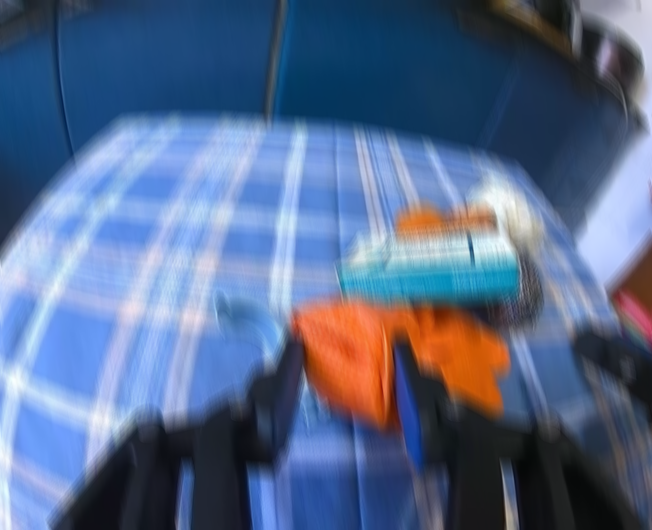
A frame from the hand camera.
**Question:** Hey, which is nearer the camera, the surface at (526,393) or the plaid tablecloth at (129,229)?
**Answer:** The surface at (526,393)

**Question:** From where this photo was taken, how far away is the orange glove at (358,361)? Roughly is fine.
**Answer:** 11 cm

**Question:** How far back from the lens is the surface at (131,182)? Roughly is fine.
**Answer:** 23 cm

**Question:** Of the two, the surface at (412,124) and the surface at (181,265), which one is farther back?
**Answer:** The surface at (412,124)

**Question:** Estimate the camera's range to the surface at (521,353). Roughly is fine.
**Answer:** 17 cm

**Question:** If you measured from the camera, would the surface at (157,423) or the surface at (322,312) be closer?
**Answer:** The surface at (157,423)

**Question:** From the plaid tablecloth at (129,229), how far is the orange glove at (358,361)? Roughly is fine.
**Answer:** 19 cm

